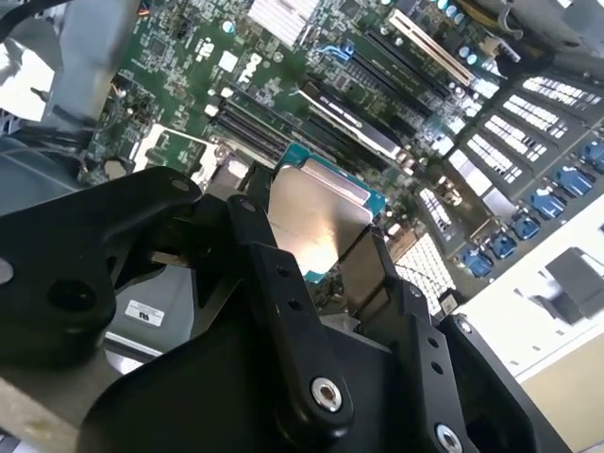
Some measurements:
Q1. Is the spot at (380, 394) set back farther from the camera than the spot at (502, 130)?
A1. no

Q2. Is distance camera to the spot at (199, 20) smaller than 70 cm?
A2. yes

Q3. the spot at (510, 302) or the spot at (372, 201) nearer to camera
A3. spot at (372, 201)

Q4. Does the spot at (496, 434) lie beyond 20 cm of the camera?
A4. no

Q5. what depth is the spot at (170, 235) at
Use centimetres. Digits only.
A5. 9.9

